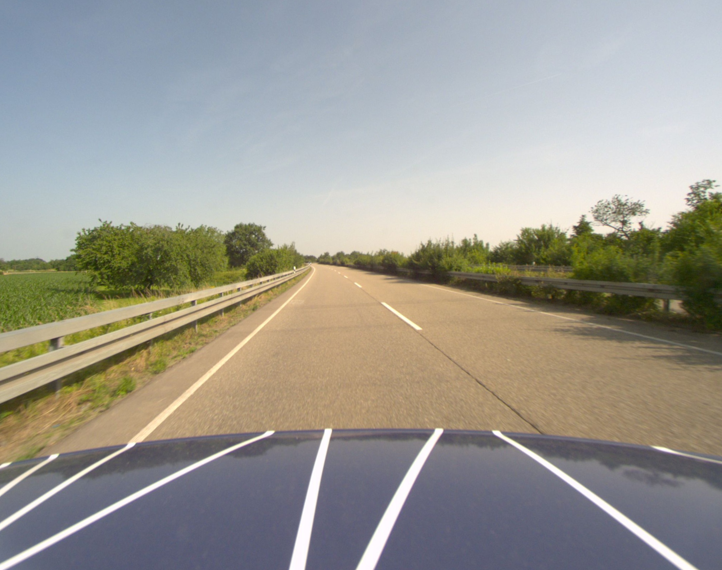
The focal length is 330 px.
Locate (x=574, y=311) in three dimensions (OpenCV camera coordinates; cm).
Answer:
(619, 74, 1041)

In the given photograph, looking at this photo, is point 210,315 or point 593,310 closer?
point 210,315

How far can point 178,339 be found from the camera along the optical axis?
22.3ft

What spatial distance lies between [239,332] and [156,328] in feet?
9.44

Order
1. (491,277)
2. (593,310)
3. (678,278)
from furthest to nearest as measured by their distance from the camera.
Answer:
(491,277) > (593,310) > (678,278)

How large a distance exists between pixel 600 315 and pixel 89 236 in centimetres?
4286

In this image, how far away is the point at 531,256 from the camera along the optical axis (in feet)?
124

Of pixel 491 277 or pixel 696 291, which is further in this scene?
pixel 491 277

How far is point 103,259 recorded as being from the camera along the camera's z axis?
29149 mm

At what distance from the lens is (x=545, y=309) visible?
10.6m

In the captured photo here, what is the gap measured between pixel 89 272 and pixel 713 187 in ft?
193

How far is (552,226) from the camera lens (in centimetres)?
3772

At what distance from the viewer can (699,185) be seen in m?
33.7

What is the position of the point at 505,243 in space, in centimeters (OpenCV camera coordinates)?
(1947, -584, 4695)

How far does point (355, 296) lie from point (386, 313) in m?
5.09

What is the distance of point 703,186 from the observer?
109 feet

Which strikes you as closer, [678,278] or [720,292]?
[720,292]

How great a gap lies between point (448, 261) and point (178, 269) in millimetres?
26233

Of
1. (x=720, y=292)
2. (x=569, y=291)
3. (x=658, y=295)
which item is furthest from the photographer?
(x=569, y=291)

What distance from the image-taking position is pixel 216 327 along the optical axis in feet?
28.7

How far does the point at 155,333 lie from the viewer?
201 inches

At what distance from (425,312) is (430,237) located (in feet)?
54.8

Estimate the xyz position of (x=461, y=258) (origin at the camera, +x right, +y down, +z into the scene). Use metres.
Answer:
(5.97, -1.69, 20.74)
